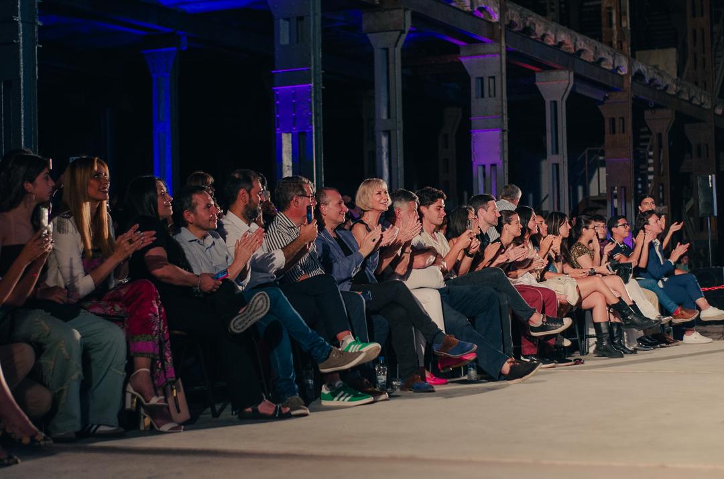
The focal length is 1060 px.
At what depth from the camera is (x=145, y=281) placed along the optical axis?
5.57 m

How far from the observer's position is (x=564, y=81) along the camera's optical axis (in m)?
19.9

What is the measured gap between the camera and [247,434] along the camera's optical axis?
5.30m

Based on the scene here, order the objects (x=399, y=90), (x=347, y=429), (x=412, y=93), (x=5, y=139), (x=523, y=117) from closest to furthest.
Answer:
(x=347, y=429) < (x=5, y=139) < (x=399, y=90) < (x=412, y=93) < (x=523, y=117)

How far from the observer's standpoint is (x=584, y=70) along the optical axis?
20.3 metres

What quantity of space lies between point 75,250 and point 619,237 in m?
7.24

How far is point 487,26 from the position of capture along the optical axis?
53.4 feet

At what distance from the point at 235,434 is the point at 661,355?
5.30 m

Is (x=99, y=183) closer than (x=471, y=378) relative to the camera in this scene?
Yes

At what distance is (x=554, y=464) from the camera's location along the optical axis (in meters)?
4.27

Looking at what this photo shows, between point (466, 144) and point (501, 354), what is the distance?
78.7 feet

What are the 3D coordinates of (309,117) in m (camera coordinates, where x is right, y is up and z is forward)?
(-0.55, 1.28, 11.10)

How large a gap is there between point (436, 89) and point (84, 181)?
1877 centimetres

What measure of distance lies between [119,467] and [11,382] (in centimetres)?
86

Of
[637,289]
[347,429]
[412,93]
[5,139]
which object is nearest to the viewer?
[347,429]

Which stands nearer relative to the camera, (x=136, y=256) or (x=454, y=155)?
(x=136, y=256)

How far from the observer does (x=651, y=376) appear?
7574 mm

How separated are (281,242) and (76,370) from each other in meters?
1.92

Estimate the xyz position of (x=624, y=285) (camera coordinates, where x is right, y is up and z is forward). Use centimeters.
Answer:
(243, -43, 983)

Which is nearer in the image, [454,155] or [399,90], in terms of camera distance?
[399,90]

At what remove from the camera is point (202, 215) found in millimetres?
6234

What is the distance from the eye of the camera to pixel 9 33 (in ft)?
24.7

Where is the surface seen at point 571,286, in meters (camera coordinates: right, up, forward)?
(1.86, -0.42, 9.44)
